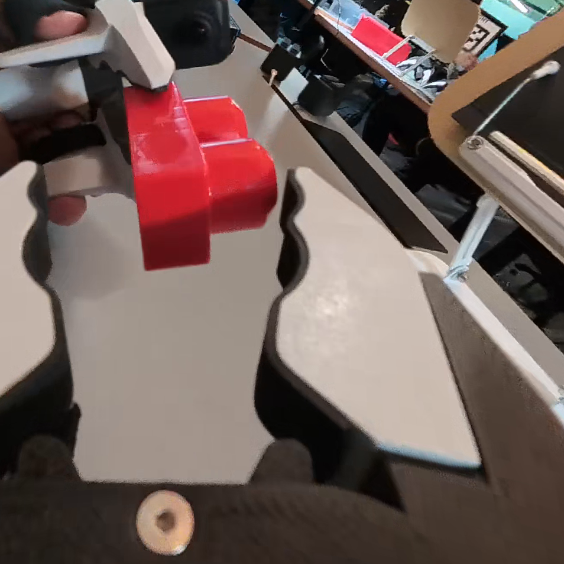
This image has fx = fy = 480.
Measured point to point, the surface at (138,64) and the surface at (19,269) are 3.5 in apart.
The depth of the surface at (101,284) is 9.9 in.
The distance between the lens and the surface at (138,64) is 5.4 in.
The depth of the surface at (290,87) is 31.7 in.
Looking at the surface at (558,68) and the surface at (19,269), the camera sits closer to the surface at (19,269).
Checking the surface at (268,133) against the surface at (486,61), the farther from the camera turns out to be the surface at (268,133).
